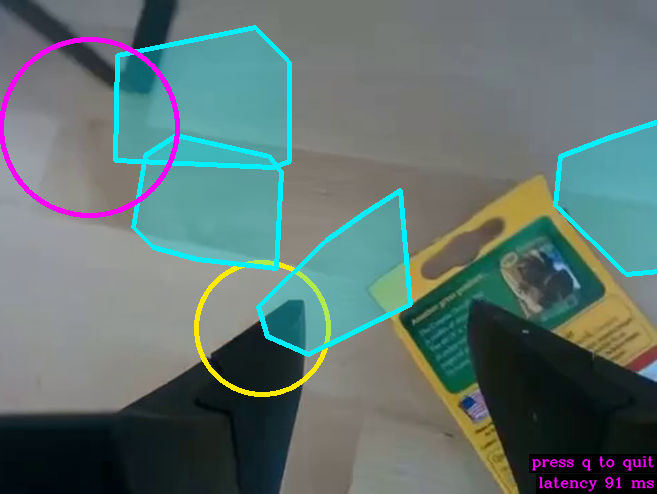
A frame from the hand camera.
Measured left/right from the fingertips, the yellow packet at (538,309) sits 51 millimetres right.
